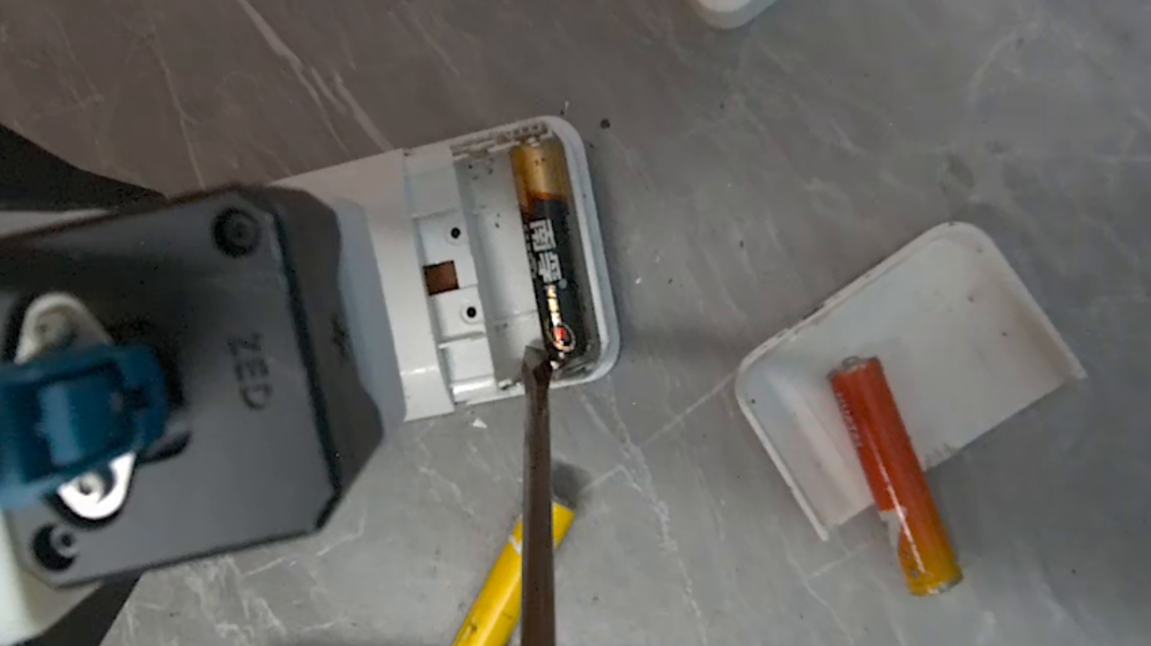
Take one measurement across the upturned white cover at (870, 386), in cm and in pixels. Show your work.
Real size ~ 5.8 cm
Edge pixels: (767, 451), (1027, 290)
Size in pixels = sqrt((1027 - 767)**2 + (451 - 290)**2) = 306 px
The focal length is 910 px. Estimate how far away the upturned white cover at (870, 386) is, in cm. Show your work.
Depth = focal length * real size / size in pixels = 910 * 5.8 / 306 = 17.2 cm
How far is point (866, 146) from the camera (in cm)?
18.9
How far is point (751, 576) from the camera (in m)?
0.19
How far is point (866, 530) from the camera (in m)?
0.18
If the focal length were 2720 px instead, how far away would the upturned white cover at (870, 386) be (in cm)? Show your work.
Depth = focal length * real size / size in pixels = 2720 * 5.8 / 306 = 51.6 cm
